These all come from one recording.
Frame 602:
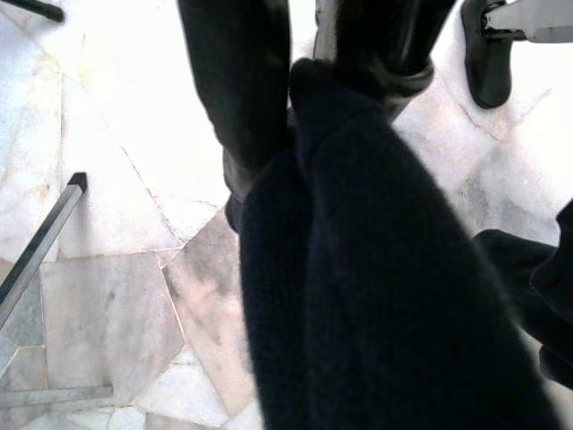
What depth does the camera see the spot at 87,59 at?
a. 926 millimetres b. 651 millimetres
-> b
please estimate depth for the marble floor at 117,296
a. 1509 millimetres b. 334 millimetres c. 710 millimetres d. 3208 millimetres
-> c
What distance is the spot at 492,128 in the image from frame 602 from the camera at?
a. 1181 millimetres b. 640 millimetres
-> b
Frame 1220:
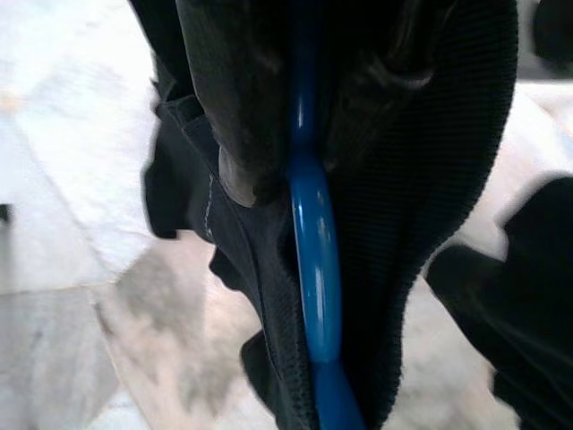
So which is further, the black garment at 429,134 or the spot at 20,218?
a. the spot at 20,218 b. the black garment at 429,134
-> a
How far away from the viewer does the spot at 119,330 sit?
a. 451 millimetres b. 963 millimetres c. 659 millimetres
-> c
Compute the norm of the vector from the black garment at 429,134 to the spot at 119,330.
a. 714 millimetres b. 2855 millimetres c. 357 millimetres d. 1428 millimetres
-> a
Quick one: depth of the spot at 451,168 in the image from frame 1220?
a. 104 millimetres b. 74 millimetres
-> b
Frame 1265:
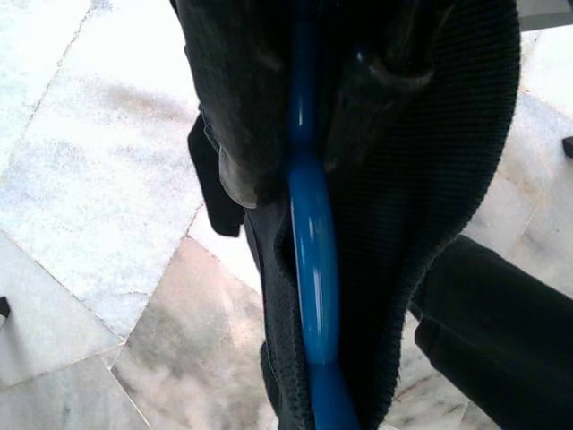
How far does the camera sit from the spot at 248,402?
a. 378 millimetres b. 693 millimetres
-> b
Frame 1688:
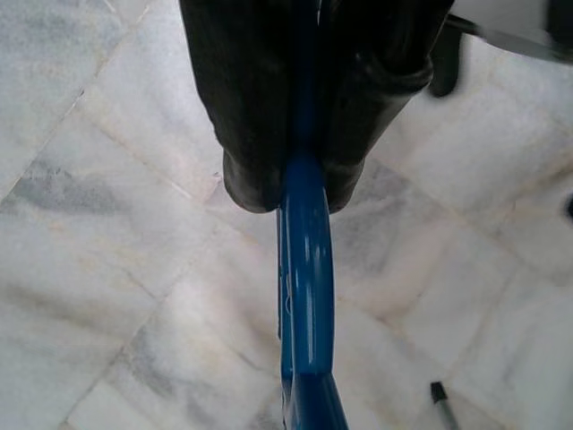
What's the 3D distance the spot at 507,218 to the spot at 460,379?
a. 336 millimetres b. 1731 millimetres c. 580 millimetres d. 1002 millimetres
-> a
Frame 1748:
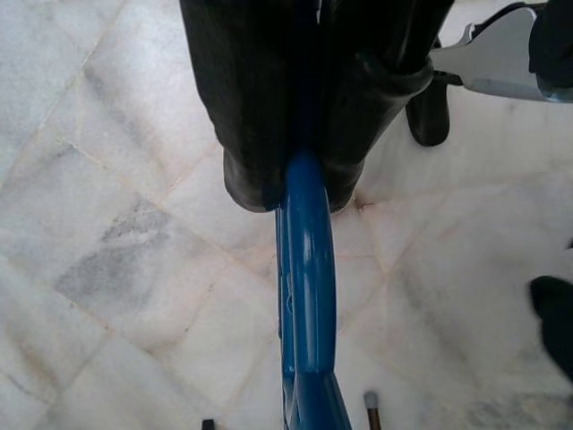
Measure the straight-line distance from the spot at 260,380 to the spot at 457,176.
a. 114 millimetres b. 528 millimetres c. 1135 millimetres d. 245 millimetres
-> b
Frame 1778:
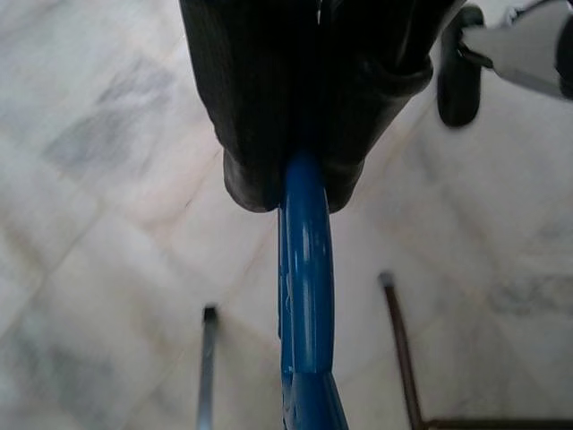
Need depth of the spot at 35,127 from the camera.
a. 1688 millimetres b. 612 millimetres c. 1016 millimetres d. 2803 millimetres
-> b
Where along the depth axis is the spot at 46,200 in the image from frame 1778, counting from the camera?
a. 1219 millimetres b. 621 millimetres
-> b
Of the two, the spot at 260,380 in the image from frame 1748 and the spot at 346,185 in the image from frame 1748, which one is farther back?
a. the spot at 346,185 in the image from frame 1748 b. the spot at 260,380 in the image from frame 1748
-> b
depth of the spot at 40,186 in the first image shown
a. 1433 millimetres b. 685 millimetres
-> b
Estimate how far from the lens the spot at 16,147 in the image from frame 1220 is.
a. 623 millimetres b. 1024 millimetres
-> a
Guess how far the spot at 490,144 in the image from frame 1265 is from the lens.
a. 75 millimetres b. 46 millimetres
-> a
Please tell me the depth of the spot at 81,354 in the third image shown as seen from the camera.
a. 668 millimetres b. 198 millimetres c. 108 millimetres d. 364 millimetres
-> a
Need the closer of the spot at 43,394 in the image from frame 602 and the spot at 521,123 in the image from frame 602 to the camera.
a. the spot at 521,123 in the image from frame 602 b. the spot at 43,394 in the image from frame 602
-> a
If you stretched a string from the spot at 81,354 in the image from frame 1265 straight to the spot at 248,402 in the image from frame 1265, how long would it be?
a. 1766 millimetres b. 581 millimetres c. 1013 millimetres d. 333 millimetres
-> d
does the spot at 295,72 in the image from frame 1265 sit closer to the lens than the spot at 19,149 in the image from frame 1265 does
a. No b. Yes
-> b
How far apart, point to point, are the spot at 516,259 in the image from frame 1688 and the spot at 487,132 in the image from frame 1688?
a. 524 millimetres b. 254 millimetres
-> b
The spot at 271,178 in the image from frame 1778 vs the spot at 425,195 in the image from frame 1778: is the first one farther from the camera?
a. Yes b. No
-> b
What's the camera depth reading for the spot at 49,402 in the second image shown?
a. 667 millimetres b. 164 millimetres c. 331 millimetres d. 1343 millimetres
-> a
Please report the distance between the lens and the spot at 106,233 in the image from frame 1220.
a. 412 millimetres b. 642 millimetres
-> b
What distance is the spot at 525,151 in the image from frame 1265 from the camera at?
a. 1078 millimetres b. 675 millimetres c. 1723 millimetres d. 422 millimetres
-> b
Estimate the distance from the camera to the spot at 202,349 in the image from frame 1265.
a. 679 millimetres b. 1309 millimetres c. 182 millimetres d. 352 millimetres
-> a
